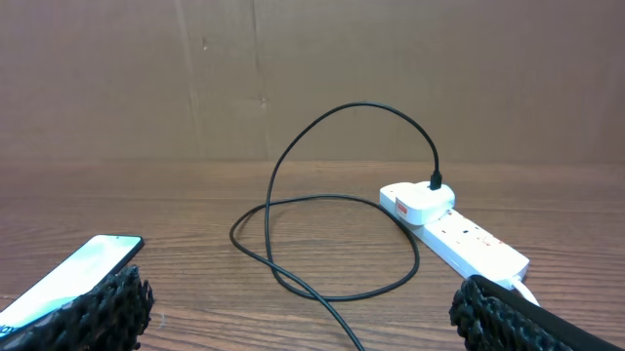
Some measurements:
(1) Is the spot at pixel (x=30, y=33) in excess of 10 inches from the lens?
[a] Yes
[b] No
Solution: a
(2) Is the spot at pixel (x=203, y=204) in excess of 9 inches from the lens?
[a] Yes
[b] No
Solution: a
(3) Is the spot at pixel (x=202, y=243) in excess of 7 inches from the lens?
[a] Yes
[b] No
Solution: a
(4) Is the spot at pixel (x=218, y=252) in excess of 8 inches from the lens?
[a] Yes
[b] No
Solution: a
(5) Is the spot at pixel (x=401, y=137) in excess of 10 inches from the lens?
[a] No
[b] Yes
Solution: b
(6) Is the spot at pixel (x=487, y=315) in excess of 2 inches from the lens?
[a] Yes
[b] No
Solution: a
